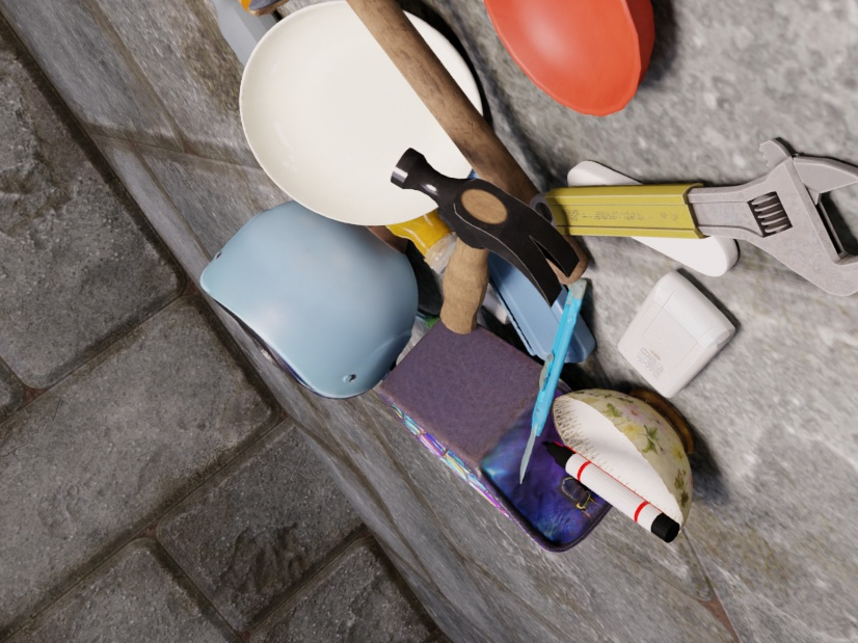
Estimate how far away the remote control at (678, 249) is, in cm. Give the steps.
Opposite edges: (570, 170), (731, 269)
Physical size across the view ≈ 12.2 cm
Apparent size = √((731 - 570)² + (269 - 170)²) = 189 px
Focal length ≈ 950 px
Distance = focal length · physical size / apparent size = 950 · 12.2 / 189 = 61.3 cm
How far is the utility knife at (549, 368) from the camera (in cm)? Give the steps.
Opposite edges: (580, 279), (519, 481)
Physical size across the view ≈ 17.5 cm
Apparent size = √((580 - 519)² + (481 - 279)²) = 211 px
Distance = focal length · physical size / apparent size = 950 · 17.5 / 211 = 78.8 cm
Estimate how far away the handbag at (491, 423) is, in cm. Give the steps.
Opposite edges: (413, 346), (606, 515)
Physical size across the view ≈ 25.6 cm
Apparent size = √((606 - 413)² + (515 - 346)²) = 257 px
Distance = focal length · physical size / apparent size = 950 · 25.6 / 257 = 94.6 cm
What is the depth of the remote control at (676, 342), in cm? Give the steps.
Opposite edges: (707, 297), (636, 372)
Physical size across the view ≈ 7.4 cm
Apparent size = √((707 - 636)² + (372 - 297)²) = 103 px
Distance = focal length · physical size / apparent size = 950 · 7.4 / 103 = 68.3 cm
